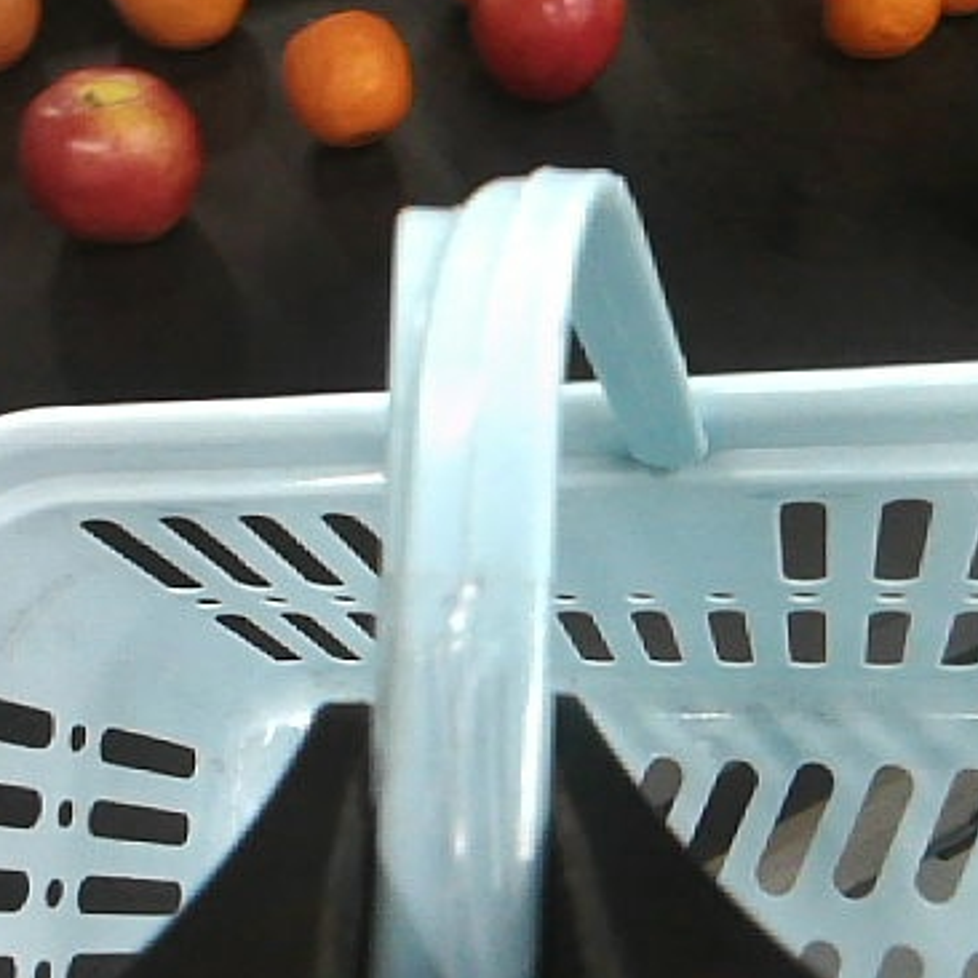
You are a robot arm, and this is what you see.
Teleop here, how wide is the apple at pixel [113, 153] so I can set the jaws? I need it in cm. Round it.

9

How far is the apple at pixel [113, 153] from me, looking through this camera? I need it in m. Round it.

0.67

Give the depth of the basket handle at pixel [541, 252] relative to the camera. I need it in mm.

120

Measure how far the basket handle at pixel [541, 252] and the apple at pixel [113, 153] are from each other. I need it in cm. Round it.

60

